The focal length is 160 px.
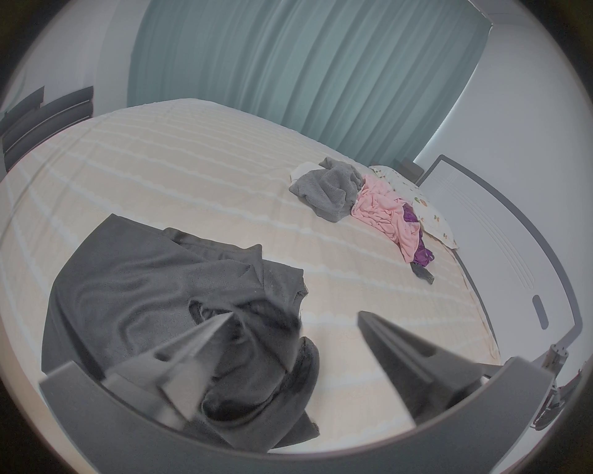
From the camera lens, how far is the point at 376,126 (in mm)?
1150

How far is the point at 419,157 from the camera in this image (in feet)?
3.92

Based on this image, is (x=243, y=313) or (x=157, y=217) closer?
(x=243, y=313)

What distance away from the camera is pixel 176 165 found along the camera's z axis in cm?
27.3

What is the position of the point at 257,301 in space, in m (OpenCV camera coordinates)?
(-0.040, 0.067, 0.160)

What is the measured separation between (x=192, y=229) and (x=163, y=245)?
5.6 centimetres

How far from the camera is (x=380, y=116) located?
1072mm

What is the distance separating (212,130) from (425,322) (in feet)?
2.75

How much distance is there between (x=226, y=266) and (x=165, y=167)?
27.4cm

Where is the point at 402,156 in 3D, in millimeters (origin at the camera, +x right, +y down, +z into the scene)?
(1045, -796, 1298)

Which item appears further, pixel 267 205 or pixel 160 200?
pixel 267 205

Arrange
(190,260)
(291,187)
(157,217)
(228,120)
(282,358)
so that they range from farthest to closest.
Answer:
(228,120), (291,187), (157,217), (190,260), (282,358)

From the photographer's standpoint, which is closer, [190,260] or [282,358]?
[282,358]

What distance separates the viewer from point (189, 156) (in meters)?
0.31

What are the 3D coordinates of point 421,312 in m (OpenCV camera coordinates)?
(0.271, 0.164, 0.272)

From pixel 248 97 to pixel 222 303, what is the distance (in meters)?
1.63

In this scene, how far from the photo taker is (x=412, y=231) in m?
0.41

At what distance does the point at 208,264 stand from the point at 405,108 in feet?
5.66

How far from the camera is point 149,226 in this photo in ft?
0.55

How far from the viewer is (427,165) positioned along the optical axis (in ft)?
3.52

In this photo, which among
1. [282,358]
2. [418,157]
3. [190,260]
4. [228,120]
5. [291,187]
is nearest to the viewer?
[282,358]

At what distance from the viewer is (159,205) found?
200 mm

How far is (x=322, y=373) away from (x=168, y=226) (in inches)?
10.60
